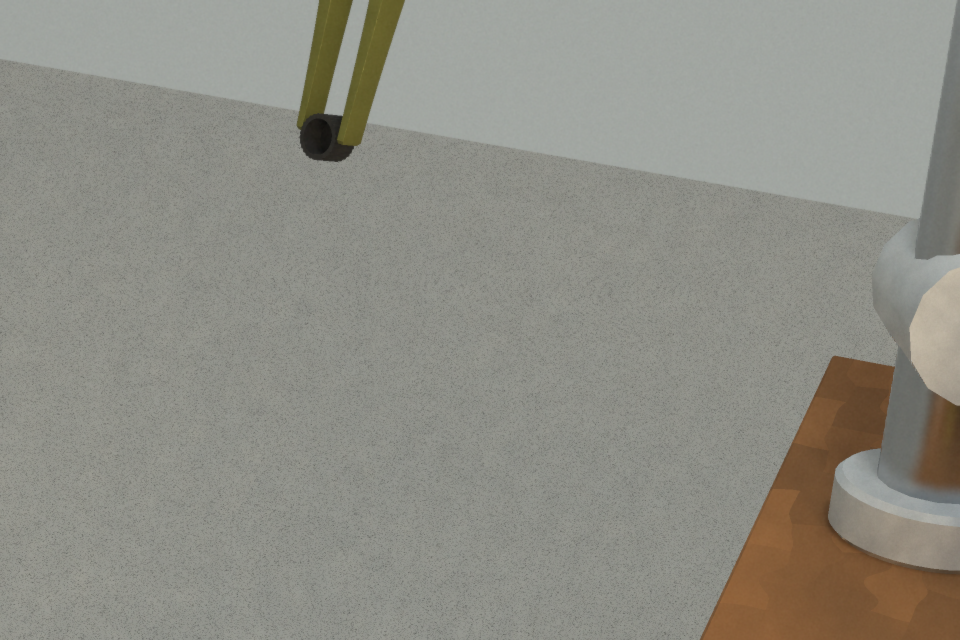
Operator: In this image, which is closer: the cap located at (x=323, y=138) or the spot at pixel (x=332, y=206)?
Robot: the cap located at (x=323, y=138)
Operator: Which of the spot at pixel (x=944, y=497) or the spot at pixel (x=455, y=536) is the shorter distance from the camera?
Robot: the spot at pixel (x=944, y=497)
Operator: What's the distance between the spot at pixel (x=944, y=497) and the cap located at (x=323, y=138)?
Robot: roughly 41cm
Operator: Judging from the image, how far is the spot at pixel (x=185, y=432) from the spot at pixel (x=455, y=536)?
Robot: roughly 50cm
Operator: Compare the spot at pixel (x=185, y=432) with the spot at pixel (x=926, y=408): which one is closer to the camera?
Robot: the spot at pixel (x=926, y=408)
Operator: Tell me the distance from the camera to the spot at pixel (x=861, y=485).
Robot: roughly 153cm
